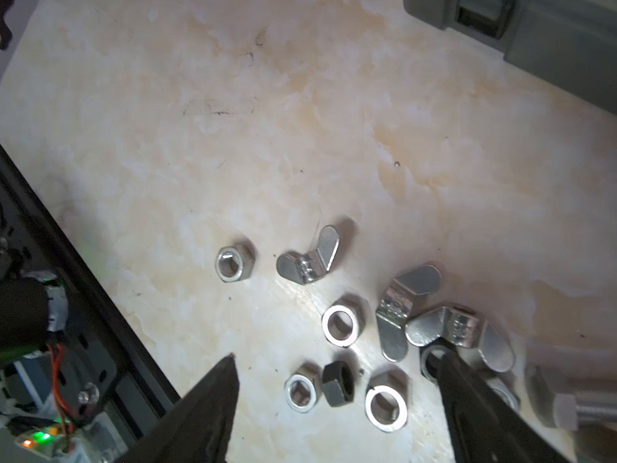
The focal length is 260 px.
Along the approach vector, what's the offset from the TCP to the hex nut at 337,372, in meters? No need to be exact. Approximately 0.04 m.
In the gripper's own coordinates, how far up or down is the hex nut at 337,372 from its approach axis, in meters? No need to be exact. 0.06 m down.
